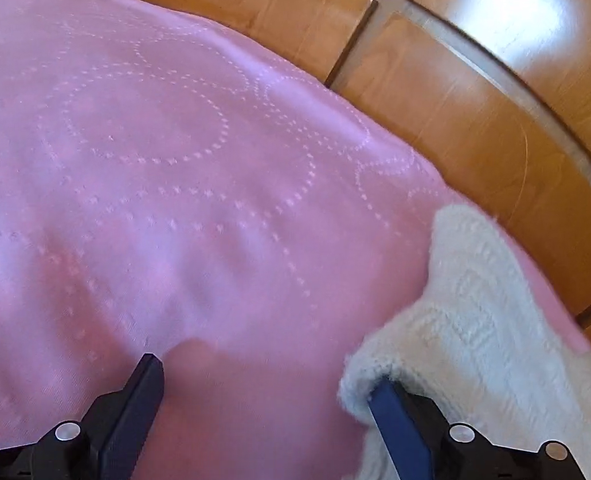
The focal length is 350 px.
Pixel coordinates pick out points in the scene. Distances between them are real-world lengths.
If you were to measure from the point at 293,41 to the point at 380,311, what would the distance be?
1.060 ft

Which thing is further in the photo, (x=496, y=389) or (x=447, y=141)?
(x=447, y=141)

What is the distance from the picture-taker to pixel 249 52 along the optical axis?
1.022 feet

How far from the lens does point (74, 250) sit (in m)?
0.110

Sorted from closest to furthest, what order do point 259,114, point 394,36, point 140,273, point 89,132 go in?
point 140,273 < point 89,132 < point 259,114 < point 394,36

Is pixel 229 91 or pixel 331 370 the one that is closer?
pixel 331 370

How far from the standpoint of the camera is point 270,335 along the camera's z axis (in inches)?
5.01

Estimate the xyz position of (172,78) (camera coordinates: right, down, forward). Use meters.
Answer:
(-0.082, -0.115, 0.216)

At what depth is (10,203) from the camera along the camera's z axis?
10.8cm

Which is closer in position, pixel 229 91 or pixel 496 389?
pixel 496 389

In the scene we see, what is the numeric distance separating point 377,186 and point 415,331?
0.468ft

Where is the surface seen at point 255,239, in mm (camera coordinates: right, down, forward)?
(-17, 0, 153)

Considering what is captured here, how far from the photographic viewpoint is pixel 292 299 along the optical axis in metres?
0.143

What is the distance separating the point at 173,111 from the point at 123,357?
0.148m

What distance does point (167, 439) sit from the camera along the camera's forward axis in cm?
8.6

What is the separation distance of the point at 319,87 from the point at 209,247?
24.6cm

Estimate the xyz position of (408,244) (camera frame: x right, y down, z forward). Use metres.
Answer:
(0.072, 0.002, 0.215)

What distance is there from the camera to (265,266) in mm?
147

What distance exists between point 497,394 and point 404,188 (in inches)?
6.88

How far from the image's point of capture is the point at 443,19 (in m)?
0.273

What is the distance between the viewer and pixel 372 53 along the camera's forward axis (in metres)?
0.319

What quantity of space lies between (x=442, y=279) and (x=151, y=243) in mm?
126

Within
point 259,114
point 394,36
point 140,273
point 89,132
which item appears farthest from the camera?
point 394,36
